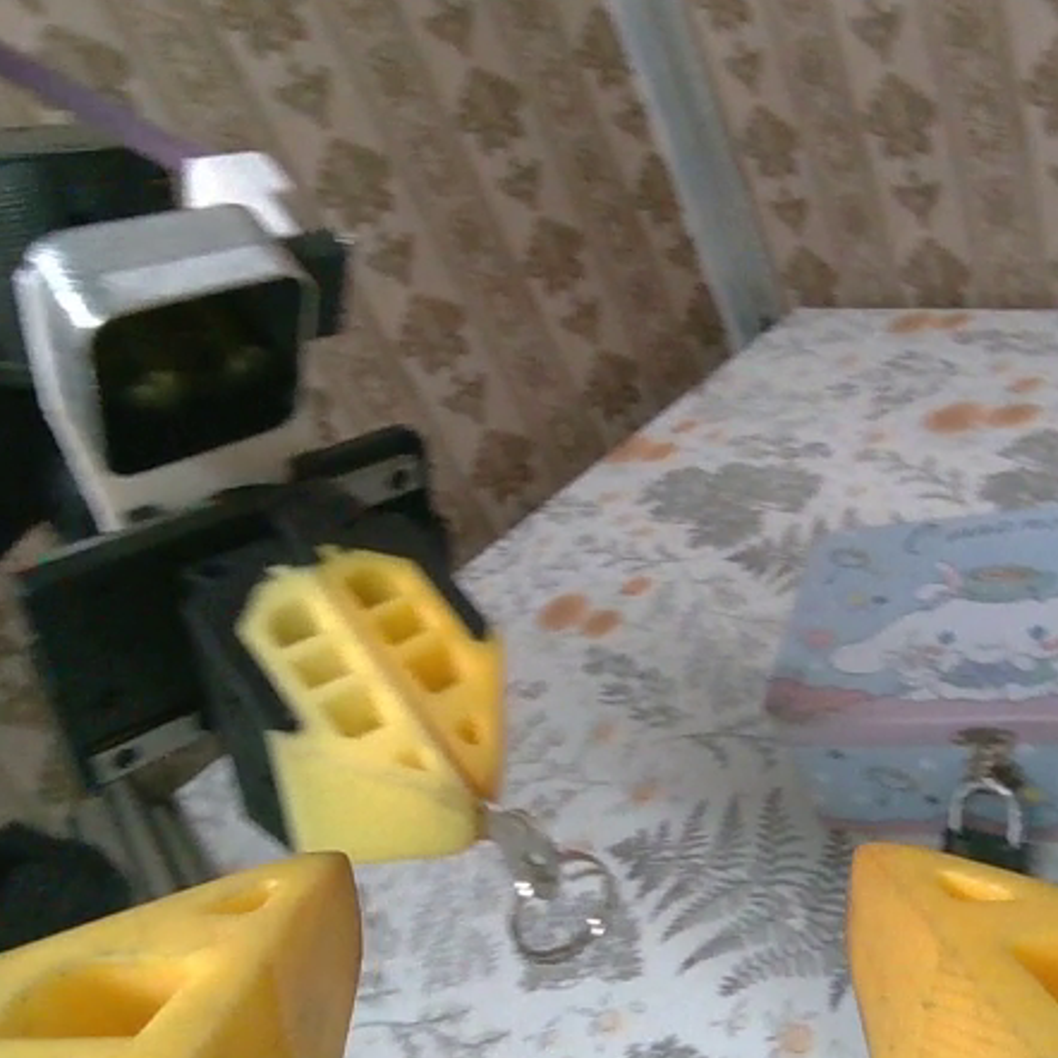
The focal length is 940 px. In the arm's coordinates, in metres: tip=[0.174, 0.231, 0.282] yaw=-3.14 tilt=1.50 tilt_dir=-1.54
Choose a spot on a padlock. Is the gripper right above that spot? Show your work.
Padlock: pixel (984, 817)
Spot straight below the gripper: below the picture
Gap right in the picture ≈ 0.063 m
Gap up in the picture ≈ 0.200 m
Picture right, in the arm's axes = (cos(yaw), sin(yaw)) = (cos(-3.14), sin(-3.14)) = (-1.000, -0.002)
Picture up, in the arm's axes = (-sin(yaw), cos(yaw)) = (0.002, -1.000)
Move = gap right · picture right + gap up · picture up = 0.063 · (-1.000, -0.002) + 0.200 · (0.002, -1.000) = (-0.063, -0.200) m
Goal = tip + move = (0.174, 0.231) + (-0.063, -0.200) = (0.111, 0.031) m
Distance to move = √((-0.063)² + (-0.200)²) = 0.210 m
Lined up (within 0.02 m)? 0.210 ≥ 0.02, so no
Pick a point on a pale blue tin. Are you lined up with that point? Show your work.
Pale blue tin: pixel (1016, 647)
Spot straight below the gripper: below the picture
Gap right in the picture ≈ 0.097 m
Gap up in the picture ≈ 0.231 m
Picture right, in the arm's axes = (cos(yaw), sin(yaw)) = (cos(-3.14), sin(-3.14)) = (-1.000, -0.002)
Picture up, in the arm's axes = (-sin(yaw), cos(yaw)) = (0.002, -1.000)
Move = gap right · picture right + gap up · picture up = 0.097 · (-1.000, -0.002) + 0.231 · (0.002, -1.000) = (-0.097, -0.231) m
Goal = tip + move = (0.174, 0.231) + (-0.097, -0.231) = (0.077, 0.000) m
Distance to move = √((-0.097)² + (-0.231)²) = 0.251 m
Lined up (within 0.02 m)? 0.251 ≥ 0.02, so no
